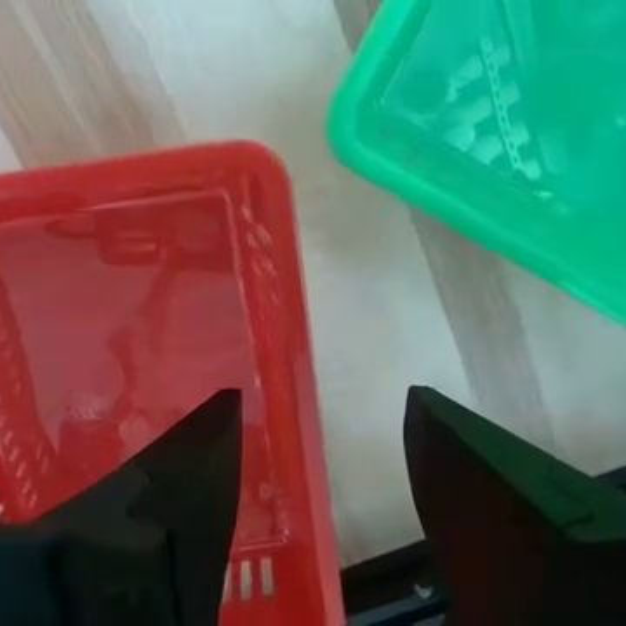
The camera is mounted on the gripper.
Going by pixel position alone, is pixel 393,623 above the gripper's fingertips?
No.

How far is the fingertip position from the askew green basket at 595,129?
It measures 11.9cm.

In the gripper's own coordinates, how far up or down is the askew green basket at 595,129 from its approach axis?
It's 4.9cm up in the gripper's frame.

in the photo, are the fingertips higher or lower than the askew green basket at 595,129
In the photo, the fingertips appear lower than the askew green basket at 595,129.

